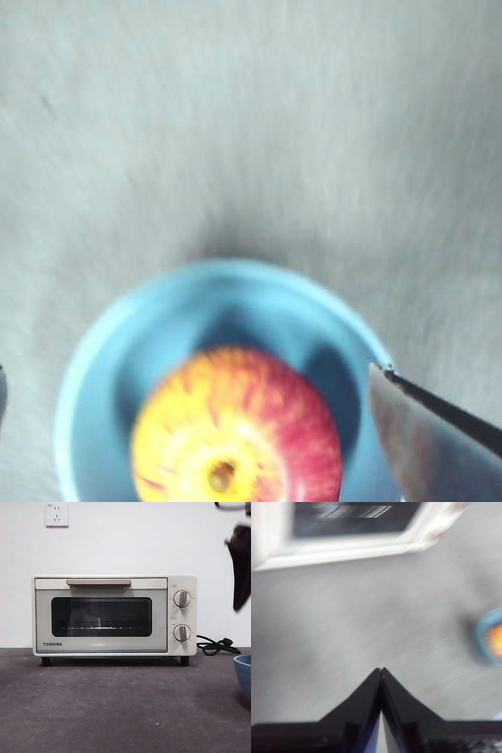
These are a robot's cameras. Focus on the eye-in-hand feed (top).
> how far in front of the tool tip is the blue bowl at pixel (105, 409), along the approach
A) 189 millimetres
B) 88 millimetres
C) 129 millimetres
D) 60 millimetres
D
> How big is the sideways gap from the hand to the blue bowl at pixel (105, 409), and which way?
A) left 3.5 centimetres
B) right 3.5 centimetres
A
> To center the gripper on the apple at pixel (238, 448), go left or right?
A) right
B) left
A
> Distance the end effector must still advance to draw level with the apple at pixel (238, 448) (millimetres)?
22 millimetres
